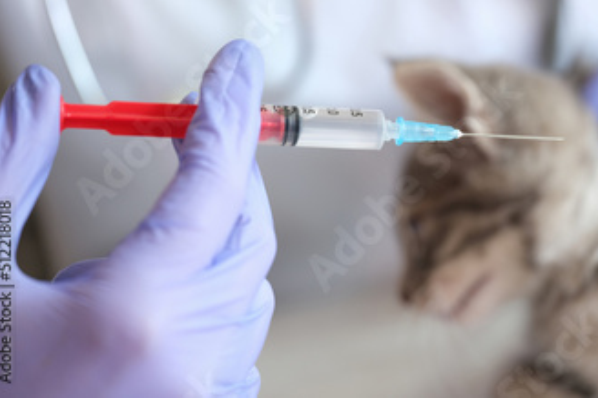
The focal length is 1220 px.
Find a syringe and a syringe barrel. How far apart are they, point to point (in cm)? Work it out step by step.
Syringe: at (272, 123), depth ≈ 39.0 cm
Syringe barrel: at (323, 126), depth ≈ 39.1 cm
Offset in the image plane ≈ 1.6 cm
Depth offset = 39.1 - 39.0 = 0.1 cm
Total distance = √(offset in the image plane² + depth offset²) = √(1.6² + 0.1²) = 1.6 cm
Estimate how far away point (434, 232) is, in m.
0.518
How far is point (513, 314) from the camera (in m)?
0.558
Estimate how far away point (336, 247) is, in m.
0.545
